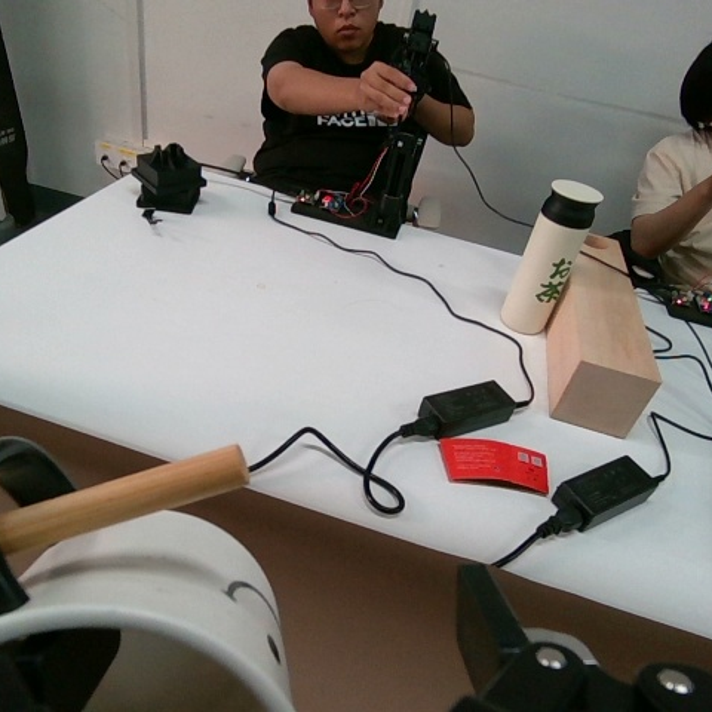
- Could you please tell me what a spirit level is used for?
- A spirit level is used to check whether a surface is perfectly horizontal or vertical.
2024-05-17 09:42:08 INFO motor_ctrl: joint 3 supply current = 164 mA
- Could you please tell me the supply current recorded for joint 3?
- The recorded supply current for joint 3 is 164 mA.
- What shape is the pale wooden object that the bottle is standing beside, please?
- It is a long rectangular block.
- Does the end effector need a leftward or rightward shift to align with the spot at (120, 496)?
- Left.
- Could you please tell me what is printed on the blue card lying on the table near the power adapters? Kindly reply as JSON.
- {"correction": "The card near the power adapters is red, not blue.", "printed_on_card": "Small, light-coloured print that is too small to read clearly"}
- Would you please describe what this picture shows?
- A person in a black T-shirt handles a black robotic arm at a white table with cables, power adapters and a bottle on it, while another person sits at the right edge.
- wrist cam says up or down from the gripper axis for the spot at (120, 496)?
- Up.
